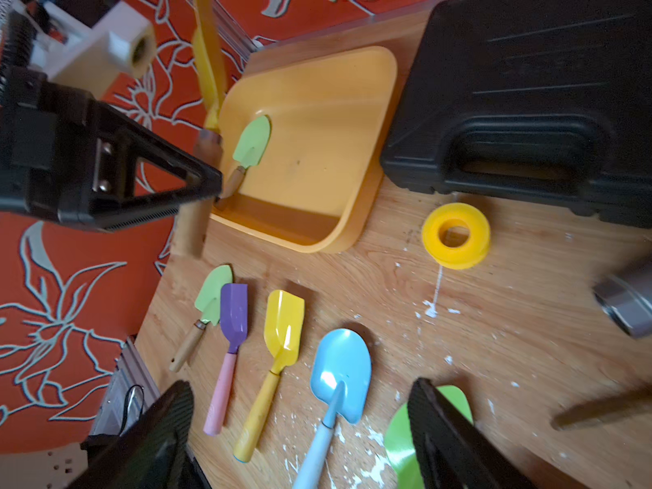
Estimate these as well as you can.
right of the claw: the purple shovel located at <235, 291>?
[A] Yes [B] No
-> [B]
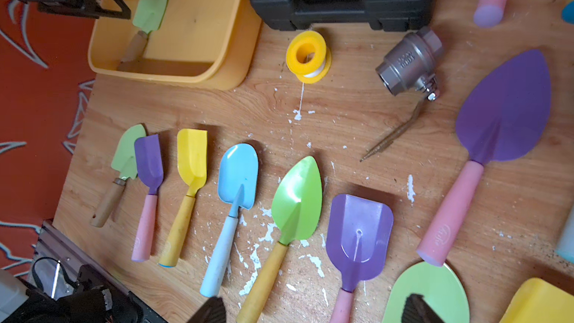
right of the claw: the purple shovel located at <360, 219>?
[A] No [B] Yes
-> [B]
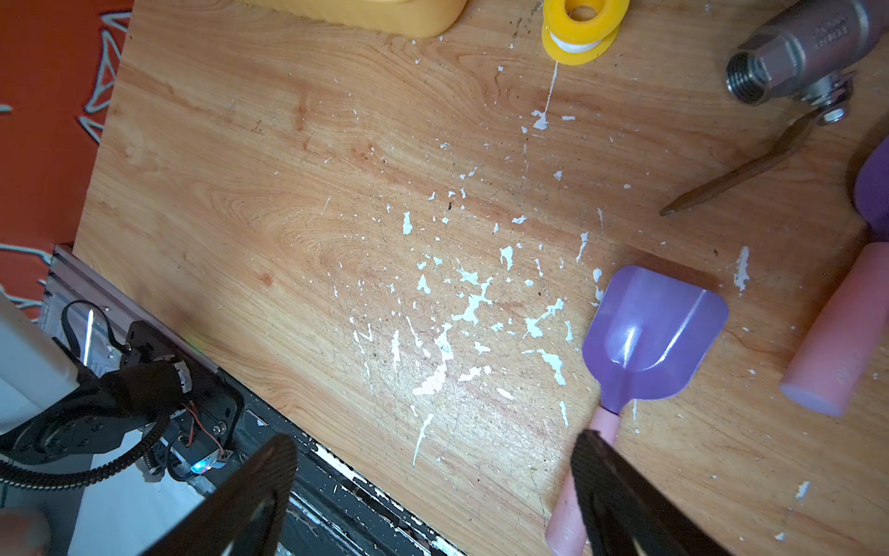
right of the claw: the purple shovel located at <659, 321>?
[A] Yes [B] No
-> [A]
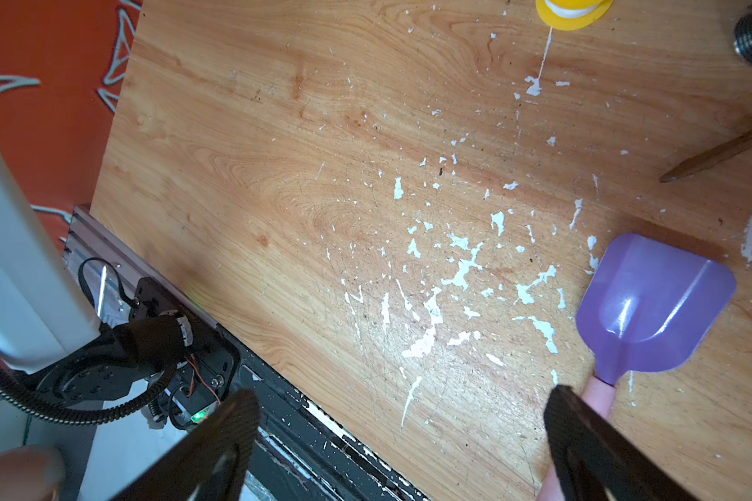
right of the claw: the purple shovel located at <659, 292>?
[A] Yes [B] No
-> [A]
